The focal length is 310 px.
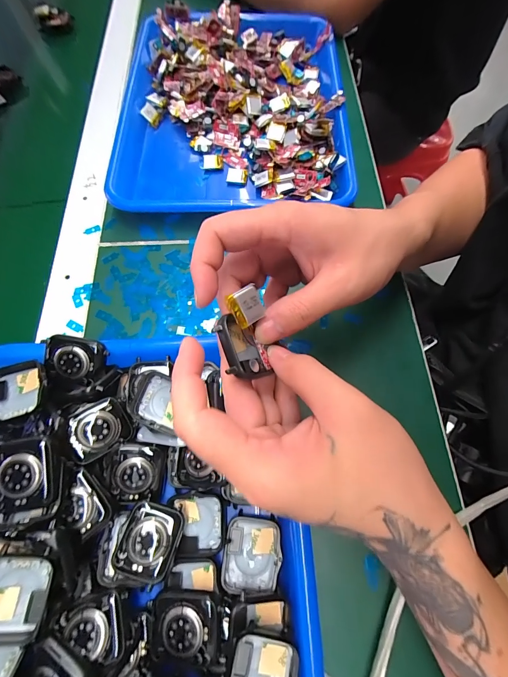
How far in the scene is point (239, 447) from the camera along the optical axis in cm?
12.9

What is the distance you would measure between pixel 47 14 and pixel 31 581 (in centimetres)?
67.9

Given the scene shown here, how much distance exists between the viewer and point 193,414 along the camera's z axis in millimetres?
133

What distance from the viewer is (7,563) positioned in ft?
0.58

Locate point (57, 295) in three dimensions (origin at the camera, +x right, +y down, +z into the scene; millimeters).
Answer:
(-182, -40, 295)

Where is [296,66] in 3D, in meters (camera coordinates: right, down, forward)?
(0.055, -0.348, 0.399)

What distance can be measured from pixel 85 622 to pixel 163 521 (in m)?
0.06

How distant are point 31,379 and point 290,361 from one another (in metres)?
0.20

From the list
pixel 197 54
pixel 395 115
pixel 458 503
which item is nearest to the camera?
pixel 458 503

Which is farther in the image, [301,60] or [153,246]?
[301,60]

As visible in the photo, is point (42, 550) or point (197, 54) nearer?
point (42, 550)

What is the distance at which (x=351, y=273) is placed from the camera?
0.17 metres

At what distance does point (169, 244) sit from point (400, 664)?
0.39 meters

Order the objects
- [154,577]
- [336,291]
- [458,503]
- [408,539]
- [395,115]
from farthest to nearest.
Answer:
[395,115] → [458,503] → [154,577] → [336,291] → [408,539]

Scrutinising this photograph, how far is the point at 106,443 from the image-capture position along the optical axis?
8.73 inches

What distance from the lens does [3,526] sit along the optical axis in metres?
0.19

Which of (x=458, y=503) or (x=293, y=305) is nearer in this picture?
(x=293, y=305)

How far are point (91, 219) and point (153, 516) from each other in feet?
0.95

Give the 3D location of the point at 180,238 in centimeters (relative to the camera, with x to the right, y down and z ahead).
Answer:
(-7.4, -10.1, 31.9)

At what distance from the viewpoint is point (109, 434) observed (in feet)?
0.73

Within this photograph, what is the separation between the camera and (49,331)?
28.1cm

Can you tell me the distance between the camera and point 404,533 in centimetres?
12.7

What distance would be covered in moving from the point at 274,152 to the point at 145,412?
28.7 centimetres
